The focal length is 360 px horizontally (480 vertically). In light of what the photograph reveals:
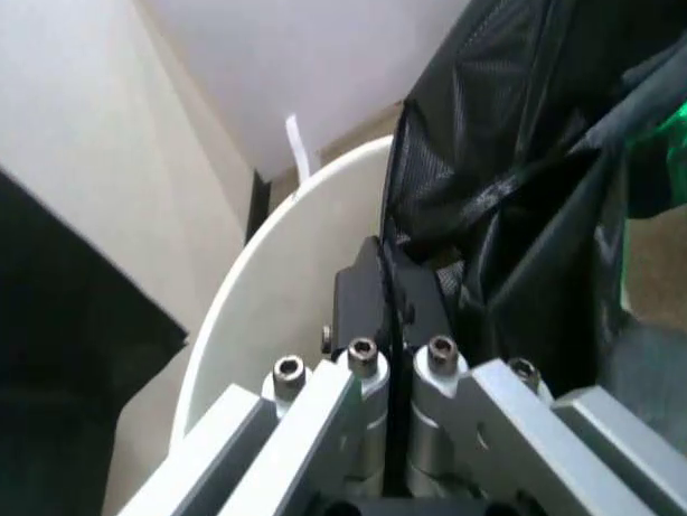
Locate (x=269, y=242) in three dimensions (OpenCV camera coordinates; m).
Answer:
(-0.060, -0.009, 0.294)

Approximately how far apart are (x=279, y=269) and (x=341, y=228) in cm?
5.8

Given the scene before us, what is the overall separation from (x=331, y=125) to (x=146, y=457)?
1.836 feet

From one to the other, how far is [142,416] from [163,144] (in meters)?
0.318

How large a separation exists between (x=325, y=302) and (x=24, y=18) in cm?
42.6

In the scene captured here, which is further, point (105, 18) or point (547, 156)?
point (105, 18)

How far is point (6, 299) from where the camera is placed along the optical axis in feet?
0.840

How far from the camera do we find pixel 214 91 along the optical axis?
28.09 inches

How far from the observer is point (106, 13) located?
528 millimetres

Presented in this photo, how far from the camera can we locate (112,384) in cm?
33.6

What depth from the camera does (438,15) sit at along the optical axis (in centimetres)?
64.9

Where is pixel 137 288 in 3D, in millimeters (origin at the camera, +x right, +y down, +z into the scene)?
(-183, 20, 319)

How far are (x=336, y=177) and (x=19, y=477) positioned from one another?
277mm

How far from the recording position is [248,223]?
29.08 inches

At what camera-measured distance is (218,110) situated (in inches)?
28.95

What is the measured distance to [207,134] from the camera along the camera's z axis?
2.247ft

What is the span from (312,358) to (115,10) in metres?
0.522

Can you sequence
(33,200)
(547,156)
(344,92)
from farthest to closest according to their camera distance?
1. (344,92)
2. (33,200)
3. (547,156)

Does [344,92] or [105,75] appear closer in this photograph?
[105,75]

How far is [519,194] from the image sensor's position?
13.0cm

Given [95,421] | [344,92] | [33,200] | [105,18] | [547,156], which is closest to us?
[547,156]

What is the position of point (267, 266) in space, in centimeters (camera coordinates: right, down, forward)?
(-6.2, 0.6, 29.7)
